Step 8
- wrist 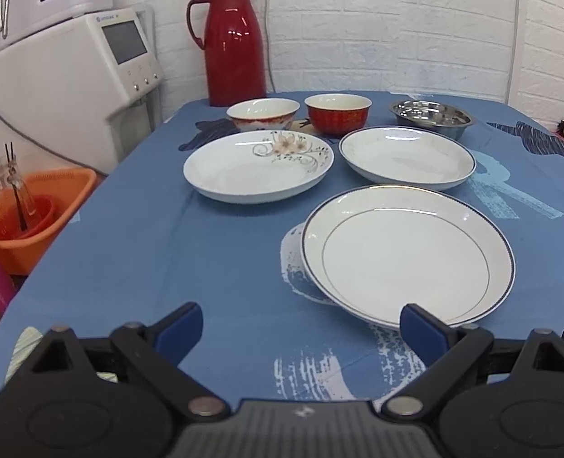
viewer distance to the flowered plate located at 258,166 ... 43.3 centimeters
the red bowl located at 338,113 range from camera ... 46.8 centimeters
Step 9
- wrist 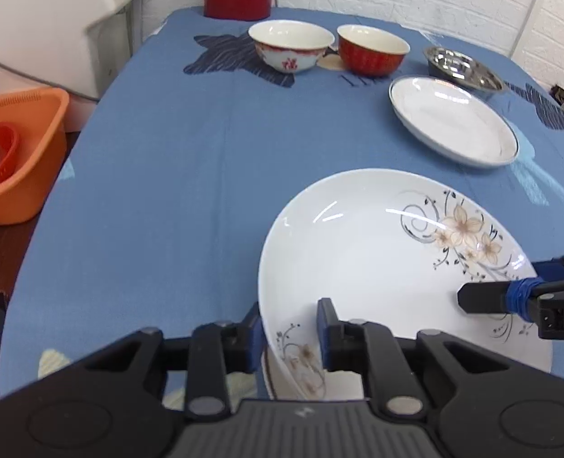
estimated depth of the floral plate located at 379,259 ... 19.4 centimeters
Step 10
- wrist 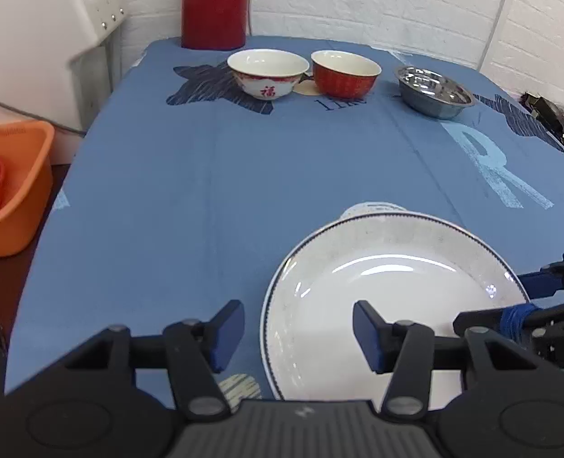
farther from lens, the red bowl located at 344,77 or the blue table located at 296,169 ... The red bowl
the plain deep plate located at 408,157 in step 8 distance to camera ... 43.1 centimeters
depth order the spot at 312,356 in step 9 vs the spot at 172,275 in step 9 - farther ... The spot at 172,275 in step 9
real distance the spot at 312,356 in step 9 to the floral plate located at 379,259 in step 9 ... 7.6 centimeters
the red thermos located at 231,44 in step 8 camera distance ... 64.0 centimeters
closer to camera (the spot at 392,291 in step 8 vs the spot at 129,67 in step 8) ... The spot at 392,291 in step 8
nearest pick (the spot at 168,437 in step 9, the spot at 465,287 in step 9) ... The spot at 168,437 in step 9
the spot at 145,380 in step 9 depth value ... 7.0 centimeters
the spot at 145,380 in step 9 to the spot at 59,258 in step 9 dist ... 20.9 centimeters
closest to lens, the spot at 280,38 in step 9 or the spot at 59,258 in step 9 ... The spot at 59,258 in step 9
